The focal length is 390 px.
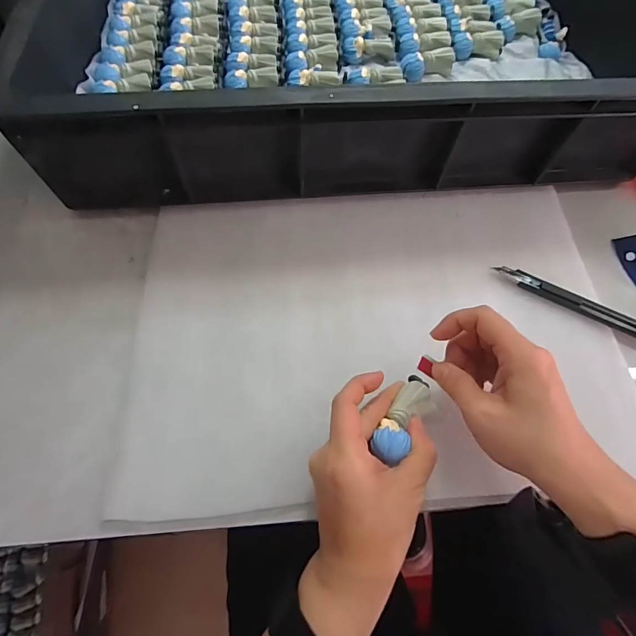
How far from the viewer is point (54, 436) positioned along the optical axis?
1.003 ft

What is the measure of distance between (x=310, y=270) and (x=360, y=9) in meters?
0.338

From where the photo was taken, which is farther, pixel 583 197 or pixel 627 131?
pixel 583 197

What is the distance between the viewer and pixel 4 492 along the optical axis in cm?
29.2

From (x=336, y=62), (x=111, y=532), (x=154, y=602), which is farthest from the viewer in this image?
(x=154, y=602)

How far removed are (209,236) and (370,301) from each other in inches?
6.35

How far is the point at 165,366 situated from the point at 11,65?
0.824 feet

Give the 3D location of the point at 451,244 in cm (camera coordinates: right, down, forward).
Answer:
(12.9, -7.4, 36.8)

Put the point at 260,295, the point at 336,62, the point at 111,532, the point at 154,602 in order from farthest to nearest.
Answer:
the point at 154,602, the point at 336,62, the point at 260,295, the point at 111,532

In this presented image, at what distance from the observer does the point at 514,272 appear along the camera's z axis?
1.168ft

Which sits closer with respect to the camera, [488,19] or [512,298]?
[512,298]

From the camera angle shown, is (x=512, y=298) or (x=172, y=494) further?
(x=512, y=298)

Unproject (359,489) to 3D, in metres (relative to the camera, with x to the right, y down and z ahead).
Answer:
(0.024, 0.096, 0.242)

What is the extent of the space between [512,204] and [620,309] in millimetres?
137

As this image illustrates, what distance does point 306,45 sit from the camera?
15.36 inches

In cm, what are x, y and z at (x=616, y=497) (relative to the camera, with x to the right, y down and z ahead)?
(15.8, 9.1, 21.9)

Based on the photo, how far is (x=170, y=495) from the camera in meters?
0.295

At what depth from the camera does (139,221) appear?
371mm

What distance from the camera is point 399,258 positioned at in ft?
1.193

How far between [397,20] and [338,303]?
34.4 centimetres

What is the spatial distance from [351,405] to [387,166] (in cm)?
22.7

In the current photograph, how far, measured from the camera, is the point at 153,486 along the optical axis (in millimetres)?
295

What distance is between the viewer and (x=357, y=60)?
1.322 ft
